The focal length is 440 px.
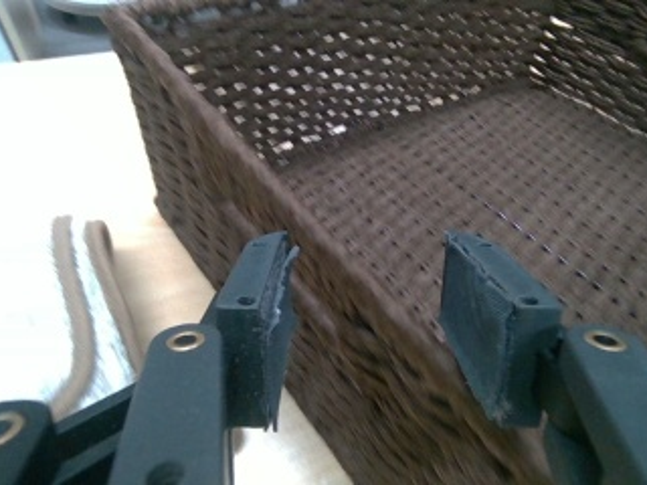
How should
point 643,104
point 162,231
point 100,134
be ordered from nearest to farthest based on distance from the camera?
point 162,231 → point 100,134 → point 643,104

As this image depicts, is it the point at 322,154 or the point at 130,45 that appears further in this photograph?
the point at 322,154

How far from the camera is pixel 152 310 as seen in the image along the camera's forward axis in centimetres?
23.4

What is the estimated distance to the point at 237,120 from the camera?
26.8 cm

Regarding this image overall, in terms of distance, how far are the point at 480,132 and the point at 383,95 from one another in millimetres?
90

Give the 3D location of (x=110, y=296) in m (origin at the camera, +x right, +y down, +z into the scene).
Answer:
(-0.100, 0.025, 0.204)

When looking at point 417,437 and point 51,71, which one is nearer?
point 417,437

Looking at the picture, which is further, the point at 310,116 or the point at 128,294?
the point at 310,116

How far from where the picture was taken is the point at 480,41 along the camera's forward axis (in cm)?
36.3

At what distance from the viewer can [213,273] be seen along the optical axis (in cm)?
23.3

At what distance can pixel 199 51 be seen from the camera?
231 millimetres

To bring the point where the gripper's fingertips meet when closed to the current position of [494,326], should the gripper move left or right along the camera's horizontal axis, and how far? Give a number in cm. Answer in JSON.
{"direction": "right", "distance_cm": 2.1}

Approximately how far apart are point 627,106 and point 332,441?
0.378 m

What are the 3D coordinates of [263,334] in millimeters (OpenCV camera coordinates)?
(-10, 15, 73)

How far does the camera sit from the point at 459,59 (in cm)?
36.2

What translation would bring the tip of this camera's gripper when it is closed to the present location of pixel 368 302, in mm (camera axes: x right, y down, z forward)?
(3, 10, 8)

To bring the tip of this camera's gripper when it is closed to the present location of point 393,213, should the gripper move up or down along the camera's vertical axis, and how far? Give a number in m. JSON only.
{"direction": "up", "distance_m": 0.026}

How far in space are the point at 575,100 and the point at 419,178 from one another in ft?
0.681

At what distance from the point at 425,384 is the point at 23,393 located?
19.4 centimetres

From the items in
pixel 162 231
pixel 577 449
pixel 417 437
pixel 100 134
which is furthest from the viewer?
pixel 100 134

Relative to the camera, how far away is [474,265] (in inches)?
3.42

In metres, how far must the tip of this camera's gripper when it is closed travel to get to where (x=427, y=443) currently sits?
0.046

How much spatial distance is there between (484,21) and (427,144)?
0.116 m

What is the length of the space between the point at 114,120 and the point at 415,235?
250 mm

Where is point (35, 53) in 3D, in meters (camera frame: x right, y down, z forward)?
(-0.922, -0.605, 1.378)

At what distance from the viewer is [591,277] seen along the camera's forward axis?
26.8 centimetres

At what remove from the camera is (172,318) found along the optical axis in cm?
23.2
